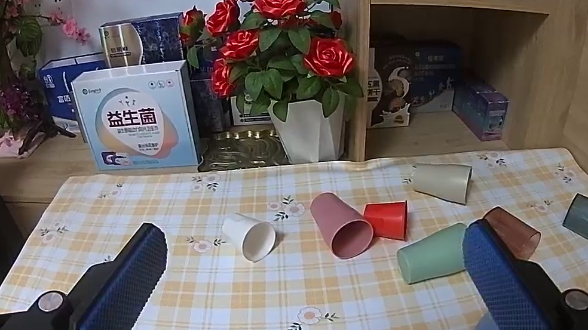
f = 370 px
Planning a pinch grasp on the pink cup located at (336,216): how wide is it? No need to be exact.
6 centimeters
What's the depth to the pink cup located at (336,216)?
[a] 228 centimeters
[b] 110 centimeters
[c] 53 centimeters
[c]
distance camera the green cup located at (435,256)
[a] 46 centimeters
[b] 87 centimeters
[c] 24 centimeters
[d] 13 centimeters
[a]
